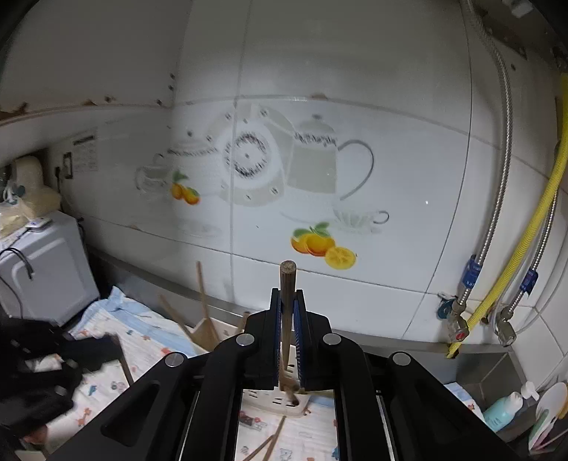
[request] Depth-wise, pixel [381, 335] or pixel [271, 366]: which comes first?
[reply] Pixel [271, 366].
[request] how far between pixel [381, 335] and pixel [431, 228]
[reply] 215 millimetres.
[request] Determine whether pixel [197, 349] or pixel [139, 127] is closer to the camera.
[reply] Pixel [197, 349].
